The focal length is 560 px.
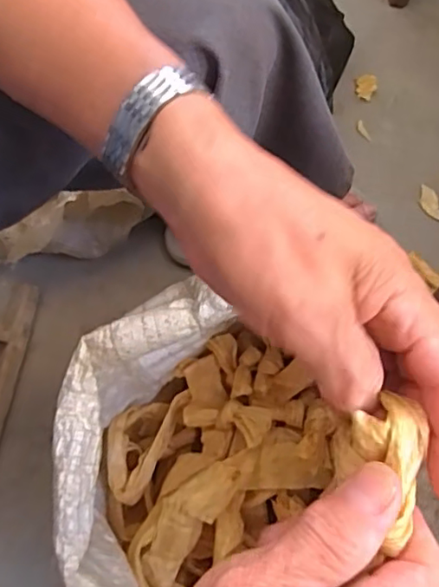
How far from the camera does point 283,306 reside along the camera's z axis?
0.190 metres

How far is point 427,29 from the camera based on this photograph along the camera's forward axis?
33.07 inches

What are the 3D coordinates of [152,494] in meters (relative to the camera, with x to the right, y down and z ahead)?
(-0.055, 0.165, 0.535)

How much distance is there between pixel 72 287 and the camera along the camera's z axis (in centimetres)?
78.0

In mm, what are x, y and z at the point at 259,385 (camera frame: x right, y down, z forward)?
(37, 74, 517)

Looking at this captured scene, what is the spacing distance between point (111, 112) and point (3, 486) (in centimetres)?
61.8

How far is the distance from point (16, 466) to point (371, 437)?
62.4cm

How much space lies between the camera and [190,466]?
1.682 feet

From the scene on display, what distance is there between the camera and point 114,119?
234 mm

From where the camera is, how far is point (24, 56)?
26.4cm

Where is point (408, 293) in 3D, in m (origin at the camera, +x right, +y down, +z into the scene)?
(0.068, -0.002, 0.201)

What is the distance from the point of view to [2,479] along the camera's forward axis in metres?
0.741

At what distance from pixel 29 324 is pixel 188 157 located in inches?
23.94

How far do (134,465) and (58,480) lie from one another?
152 millimetres

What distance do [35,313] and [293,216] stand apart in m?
0.636

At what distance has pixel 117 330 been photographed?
390mm

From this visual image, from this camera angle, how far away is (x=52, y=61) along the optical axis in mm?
253
